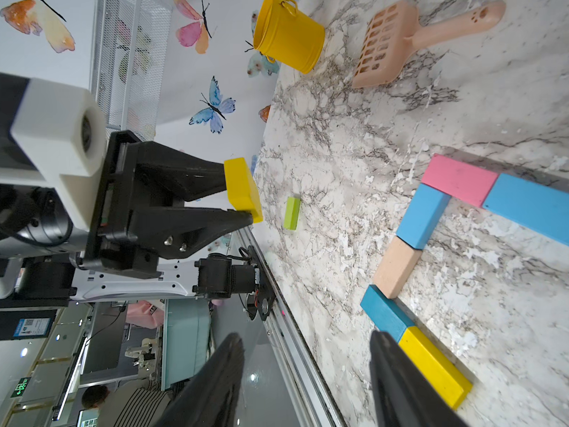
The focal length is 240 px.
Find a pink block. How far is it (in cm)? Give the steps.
Pixel: (466, 181)
Edge pixels: (428, 165), (489, 191)
Span in the image = sqrt((489 - 428)^2 + (191 - 165)^2) = 66 px
Actual span ≈ 5.6 cm
Distance = focal length * actual span / span in the image = 240 * 5.6 / 66 = 20.4 cm
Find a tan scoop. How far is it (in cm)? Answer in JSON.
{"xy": [395, 35], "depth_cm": 28.8}
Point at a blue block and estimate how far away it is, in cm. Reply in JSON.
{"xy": [559, 214], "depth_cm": 15.8}
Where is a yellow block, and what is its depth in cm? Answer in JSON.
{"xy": [440, 372], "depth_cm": 20.7}
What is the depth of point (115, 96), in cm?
55.6
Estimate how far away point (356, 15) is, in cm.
39.5
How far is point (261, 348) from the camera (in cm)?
53.5
